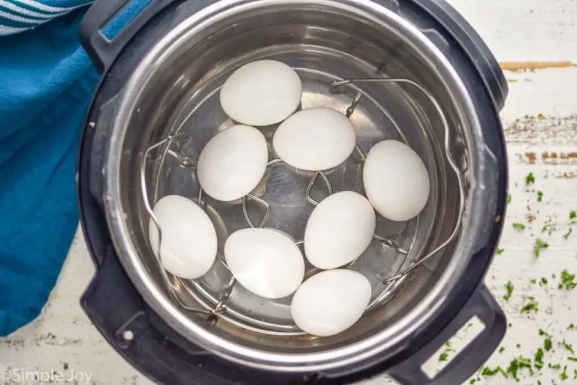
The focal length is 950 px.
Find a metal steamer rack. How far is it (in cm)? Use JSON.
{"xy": [230, 285], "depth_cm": 66.3}
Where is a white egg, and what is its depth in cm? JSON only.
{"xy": [315, 139], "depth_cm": 64.2}
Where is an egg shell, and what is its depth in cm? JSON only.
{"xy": [183, 237], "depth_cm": 62.3}
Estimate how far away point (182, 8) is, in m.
0.576
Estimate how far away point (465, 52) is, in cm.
58.0
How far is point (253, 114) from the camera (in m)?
0.650
